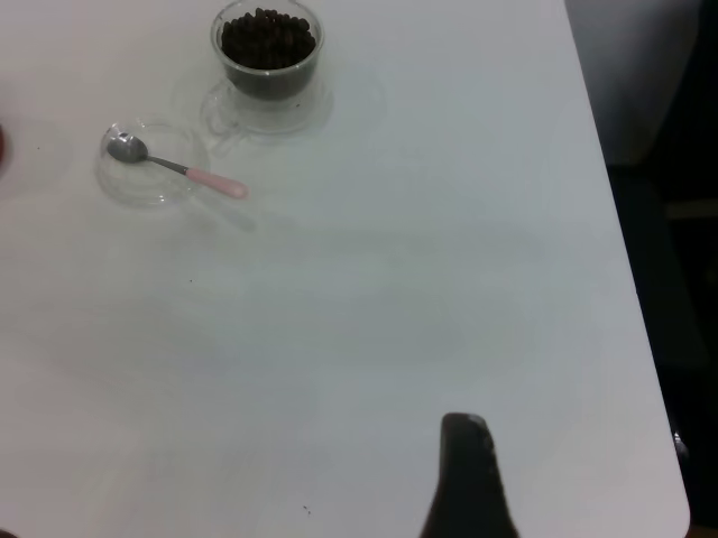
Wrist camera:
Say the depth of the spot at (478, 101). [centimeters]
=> 61.6 cm
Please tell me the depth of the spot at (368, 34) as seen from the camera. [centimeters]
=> 65.0 cm
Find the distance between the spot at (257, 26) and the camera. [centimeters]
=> 55.0 cm
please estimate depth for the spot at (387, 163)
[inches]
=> 22.8 in
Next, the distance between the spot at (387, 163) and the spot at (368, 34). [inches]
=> 6.0 in
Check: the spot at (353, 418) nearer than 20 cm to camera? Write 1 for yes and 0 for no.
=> 0
